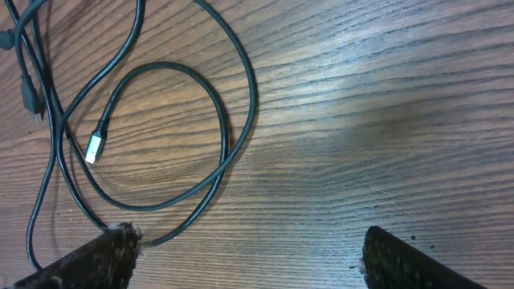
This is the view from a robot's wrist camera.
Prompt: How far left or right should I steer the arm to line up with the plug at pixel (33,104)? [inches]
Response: 8.2 in to the left

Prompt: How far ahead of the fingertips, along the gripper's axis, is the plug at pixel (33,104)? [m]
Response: 0.162 m

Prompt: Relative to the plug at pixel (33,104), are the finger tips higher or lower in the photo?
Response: lower

